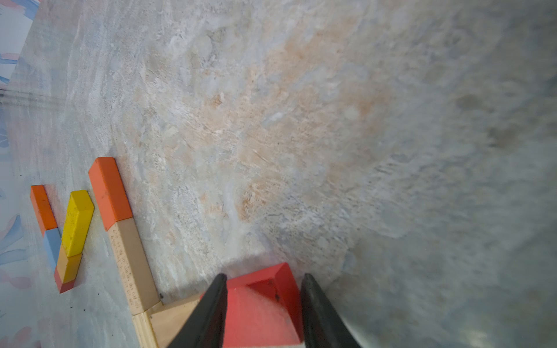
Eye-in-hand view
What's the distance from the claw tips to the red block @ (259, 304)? 1.0 cm.
